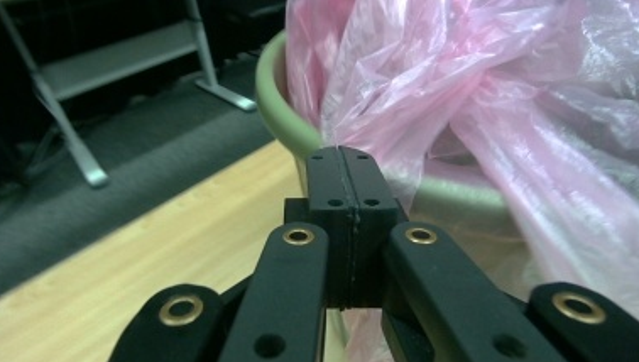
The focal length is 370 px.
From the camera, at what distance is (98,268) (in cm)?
33.1

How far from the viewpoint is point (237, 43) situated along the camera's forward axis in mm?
2228

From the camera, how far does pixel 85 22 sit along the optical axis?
1.58 metres

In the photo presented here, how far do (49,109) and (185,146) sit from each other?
56.5 cm

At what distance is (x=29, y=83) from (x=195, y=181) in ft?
2.69

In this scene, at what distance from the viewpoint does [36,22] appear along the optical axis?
143.9 centimetres

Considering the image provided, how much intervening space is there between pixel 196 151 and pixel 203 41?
0.66m

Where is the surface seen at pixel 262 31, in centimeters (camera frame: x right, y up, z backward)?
(-32.6, 85.8, -207.2)

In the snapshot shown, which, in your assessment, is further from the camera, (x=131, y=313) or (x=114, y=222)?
(x=114, y=222)

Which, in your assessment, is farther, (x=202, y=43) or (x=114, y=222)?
(x=202, y=43)

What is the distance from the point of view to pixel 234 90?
6.703 ft

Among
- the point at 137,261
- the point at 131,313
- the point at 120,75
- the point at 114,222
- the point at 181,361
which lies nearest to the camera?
the point at 181,361

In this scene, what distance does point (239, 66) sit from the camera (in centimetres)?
228.0

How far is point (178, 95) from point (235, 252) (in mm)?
1924

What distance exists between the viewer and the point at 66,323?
0.950 ft

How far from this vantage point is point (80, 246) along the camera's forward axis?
1222mm

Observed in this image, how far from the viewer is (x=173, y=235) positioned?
356mm

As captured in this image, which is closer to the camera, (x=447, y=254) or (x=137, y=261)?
(x=447, y=254)

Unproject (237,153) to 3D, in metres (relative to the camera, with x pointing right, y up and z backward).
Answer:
(-0.360, 0.122, -1.594)

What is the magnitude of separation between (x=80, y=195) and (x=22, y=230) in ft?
0.72

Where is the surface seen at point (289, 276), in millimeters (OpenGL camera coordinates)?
(-5, -17, -64)

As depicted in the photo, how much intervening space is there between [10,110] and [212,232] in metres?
1.70

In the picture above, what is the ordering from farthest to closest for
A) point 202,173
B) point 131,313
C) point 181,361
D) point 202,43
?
point 202,43 → point 202,173 → point 131,313 → point 181,361
